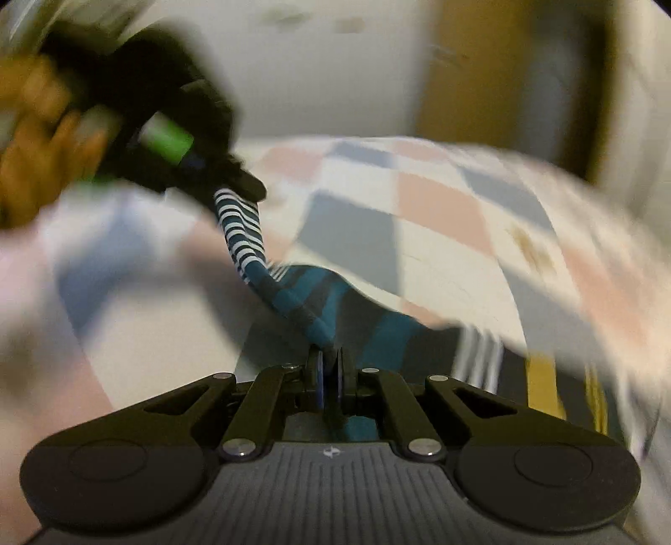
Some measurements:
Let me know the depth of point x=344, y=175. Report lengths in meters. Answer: 0.455 m
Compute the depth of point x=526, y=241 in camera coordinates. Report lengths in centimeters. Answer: 34.9 cm
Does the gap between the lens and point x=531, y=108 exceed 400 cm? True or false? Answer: false
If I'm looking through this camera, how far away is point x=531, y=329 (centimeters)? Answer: 24.7 cm
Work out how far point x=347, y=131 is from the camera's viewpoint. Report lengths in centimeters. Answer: 155.7 cm
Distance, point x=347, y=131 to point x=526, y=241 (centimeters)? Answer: 144.5 cm
